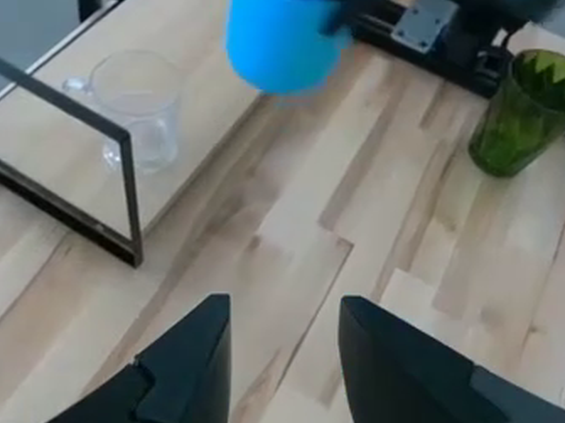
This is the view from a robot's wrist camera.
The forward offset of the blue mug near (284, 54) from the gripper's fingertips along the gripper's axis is 0.278 metres.
